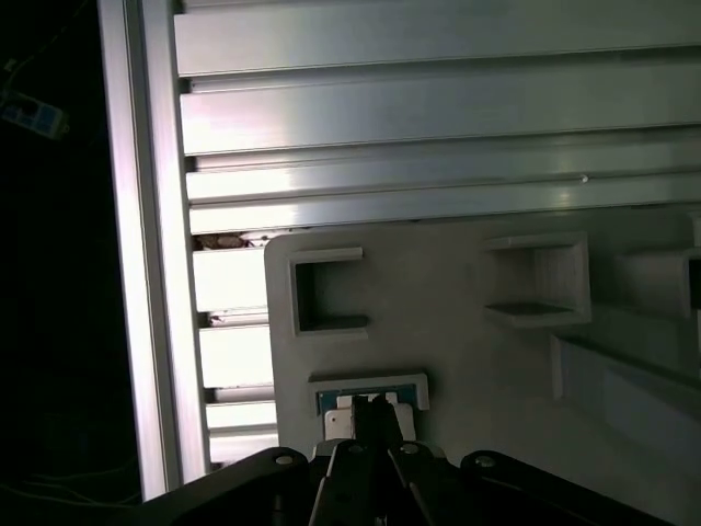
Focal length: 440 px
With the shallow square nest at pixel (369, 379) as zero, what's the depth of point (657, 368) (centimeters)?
Around -5.0cm, I think.
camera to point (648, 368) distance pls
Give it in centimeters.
Maybe 15.7cm.
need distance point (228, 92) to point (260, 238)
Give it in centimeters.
I get 7.5cm.
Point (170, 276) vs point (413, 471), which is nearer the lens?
It's point (413, 471).
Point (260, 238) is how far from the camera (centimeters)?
Roughly 22.5cm from the viewpoint.
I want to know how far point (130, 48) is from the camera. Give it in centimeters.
I'd say 21.7cm.
